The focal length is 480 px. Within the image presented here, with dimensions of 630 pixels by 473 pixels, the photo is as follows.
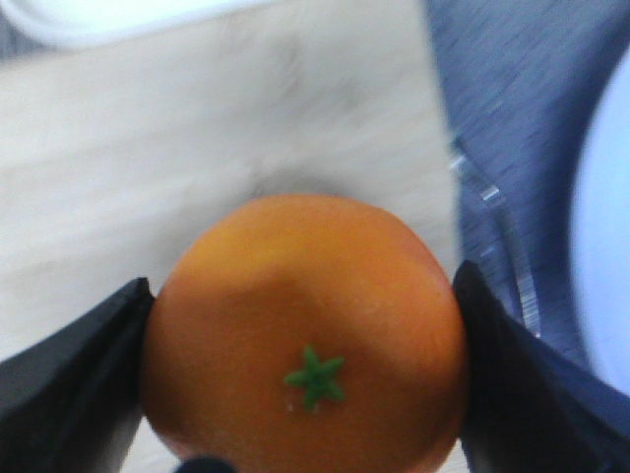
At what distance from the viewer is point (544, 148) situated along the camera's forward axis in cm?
19.4

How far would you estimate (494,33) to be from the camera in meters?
0.196

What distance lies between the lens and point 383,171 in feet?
0.581

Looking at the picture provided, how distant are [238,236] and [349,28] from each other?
11.1 cm

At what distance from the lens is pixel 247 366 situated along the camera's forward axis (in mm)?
84

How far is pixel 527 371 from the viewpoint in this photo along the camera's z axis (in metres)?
0.081

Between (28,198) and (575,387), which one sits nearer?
(575,387)

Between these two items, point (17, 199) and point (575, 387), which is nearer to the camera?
point (575, 387)

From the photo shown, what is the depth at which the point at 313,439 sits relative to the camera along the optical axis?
3.17 inches

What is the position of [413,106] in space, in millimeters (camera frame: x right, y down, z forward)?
(36, -40, 178)

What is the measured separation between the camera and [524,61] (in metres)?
0.195

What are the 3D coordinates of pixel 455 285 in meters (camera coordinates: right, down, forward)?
(0.033, 0.017, 0.114)

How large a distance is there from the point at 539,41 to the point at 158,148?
15.5 centimetres

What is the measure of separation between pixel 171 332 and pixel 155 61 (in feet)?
0.389

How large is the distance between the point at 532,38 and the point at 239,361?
0.583 ft

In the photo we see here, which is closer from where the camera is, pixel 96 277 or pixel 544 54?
pixel 96 277

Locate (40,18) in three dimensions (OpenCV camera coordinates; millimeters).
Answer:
(-104, -74, 183)

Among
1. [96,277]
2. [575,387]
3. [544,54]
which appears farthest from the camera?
[544,54]

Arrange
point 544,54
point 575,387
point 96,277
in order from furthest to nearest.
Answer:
point 544,54 → point 96,277 → point 575,387

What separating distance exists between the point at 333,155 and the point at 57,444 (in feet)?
0.416

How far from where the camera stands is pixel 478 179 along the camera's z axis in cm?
18.9

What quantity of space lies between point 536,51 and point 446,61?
36 mm

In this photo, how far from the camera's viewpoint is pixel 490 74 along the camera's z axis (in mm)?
195
